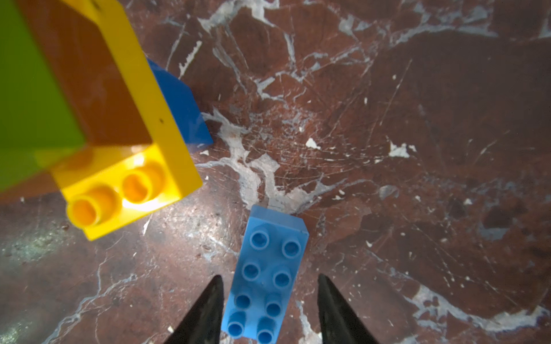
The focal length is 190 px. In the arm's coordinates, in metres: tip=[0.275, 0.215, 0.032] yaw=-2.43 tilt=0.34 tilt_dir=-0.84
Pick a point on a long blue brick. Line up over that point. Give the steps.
Long blue brick: pixel (274, 244)
Spot straight below the gripper: (270, 280)
Gap right in the picture ≈ 0.002 m
Gap up in the picture ≈ 0.017 m
Picture right, in the arm's axes = (cos(yaw), sin(yaw)) = (cos(-2.43), sin(-2.43)) = (-0.757, -0.653)
Picture up, in the arm's axes = (-sin(yaw), cos(yaw)) = (0.653, -0.757)
Move = gap right × picture right + gap up × picture up = 0.002 × (-0.757, -0.653) + 0.017 × (0.653, -0.757) = (0.010, -0.014) m
Goal = tip + move = (0.275, 0.215) + (0.010, -0.014) = (0.285, 0.201) m
Length of the move = √(0.010² + (-0.014)²) = 0.017 m
Lined up to begin with (within 0.02 m)? 0.017 < 0.02, so yes
